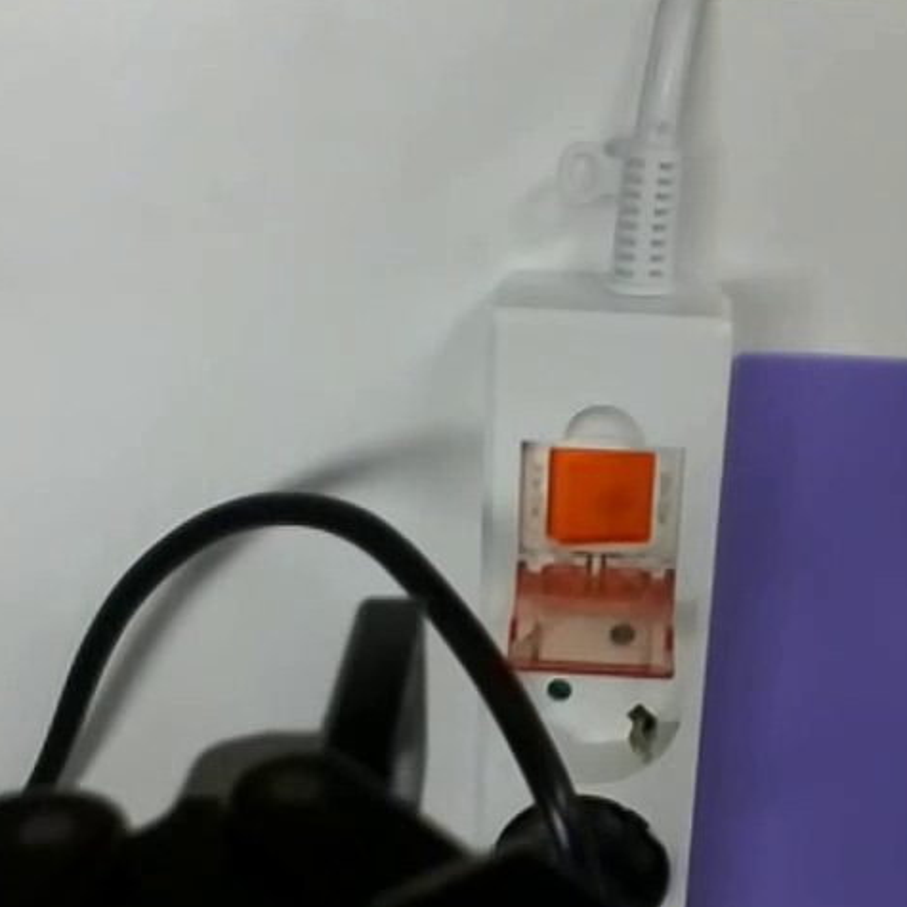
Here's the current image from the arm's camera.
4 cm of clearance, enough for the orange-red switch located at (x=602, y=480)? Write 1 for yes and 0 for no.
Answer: 1
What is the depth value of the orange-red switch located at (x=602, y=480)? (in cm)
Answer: 28.8 cm
